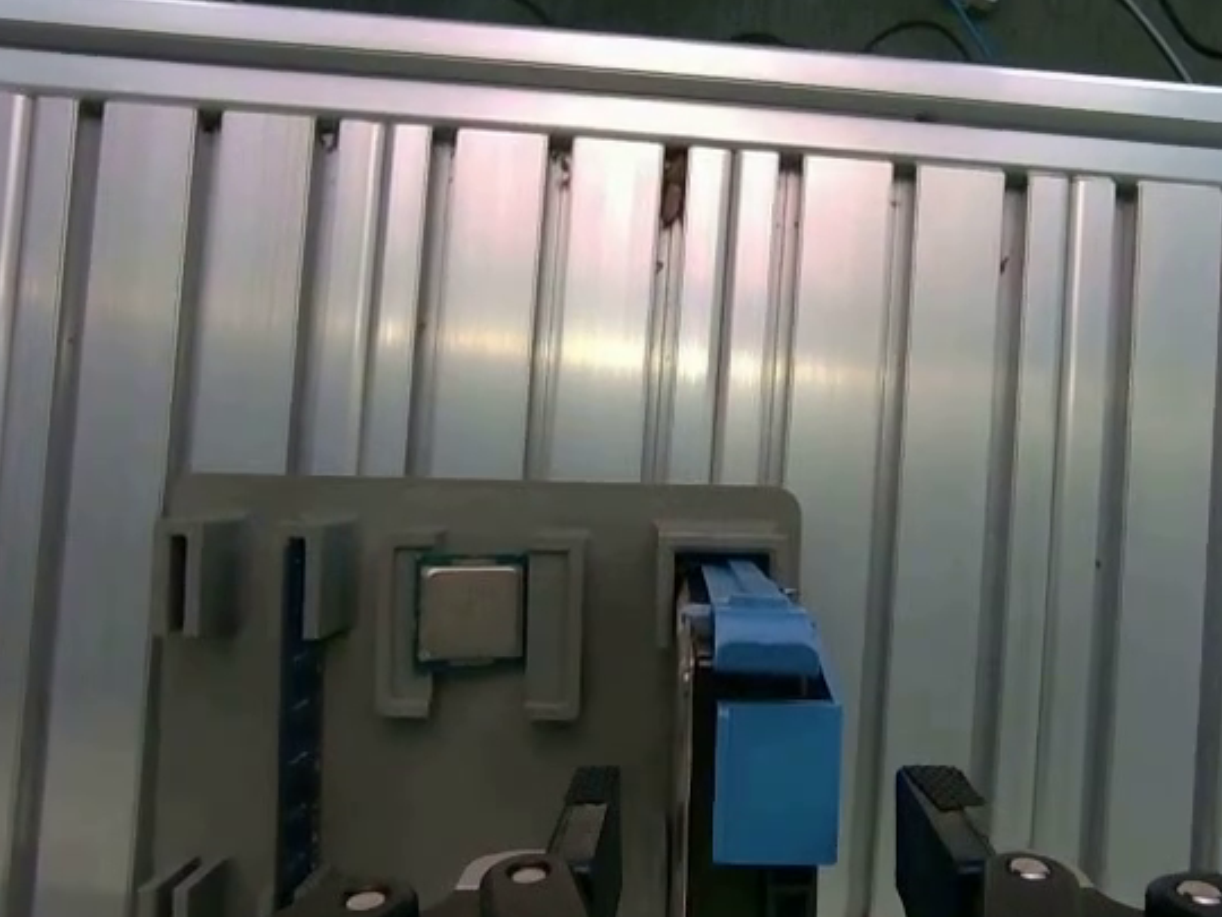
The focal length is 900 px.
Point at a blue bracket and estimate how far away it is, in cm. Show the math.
Pixel: (781, 739)
Endpoints: (719, 716), (841, 711)
Size in pixels = sqrt((841 - 719)**2 + (716 - 711)**2) = 122 px
True size ~ 2.0 cm
Depth = focal length * true size / size in pixels = 900 * 2.0 / 122 = 14.8 cm
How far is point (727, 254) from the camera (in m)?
0.312
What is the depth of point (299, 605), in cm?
27.3
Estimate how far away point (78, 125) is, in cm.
30.2
